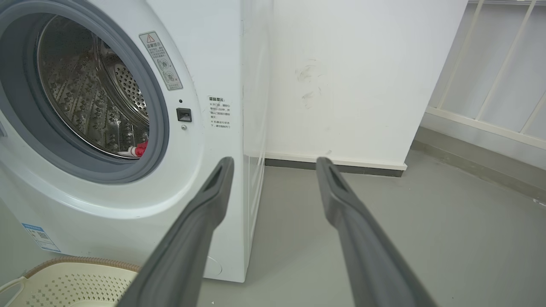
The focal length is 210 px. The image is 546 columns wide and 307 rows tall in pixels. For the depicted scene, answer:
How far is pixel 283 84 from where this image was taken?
89.6 centimetres

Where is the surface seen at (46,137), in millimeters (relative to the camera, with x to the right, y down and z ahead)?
(-475, -28, 424)

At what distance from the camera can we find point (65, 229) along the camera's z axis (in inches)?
19.91

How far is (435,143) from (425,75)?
0.700 metres

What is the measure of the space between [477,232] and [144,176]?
44.20 inches

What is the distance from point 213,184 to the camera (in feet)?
0.308

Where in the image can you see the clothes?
[138, 149]

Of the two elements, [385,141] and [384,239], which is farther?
[385,141]

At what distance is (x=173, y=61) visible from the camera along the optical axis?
302 millimetres

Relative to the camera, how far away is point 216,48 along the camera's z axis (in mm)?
273

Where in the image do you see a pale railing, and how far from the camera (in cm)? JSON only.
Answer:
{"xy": [494, 85], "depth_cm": 111.3}

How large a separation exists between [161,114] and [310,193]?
716 millimetres

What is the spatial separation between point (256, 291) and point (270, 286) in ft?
0.137

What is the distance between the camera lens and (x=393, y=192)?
37.43 inches

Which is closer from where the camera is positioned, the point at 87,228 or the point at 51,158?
the point at 51,158

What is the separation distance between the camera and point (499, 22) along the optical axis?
101.8 centimetres

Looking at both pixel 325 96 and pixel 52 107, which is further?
pixel 325 96

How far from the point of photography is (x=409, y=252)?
0.683 meters

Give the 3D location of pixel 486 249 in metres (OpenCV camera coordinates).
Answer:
(0.757, 0.348, 0.700)
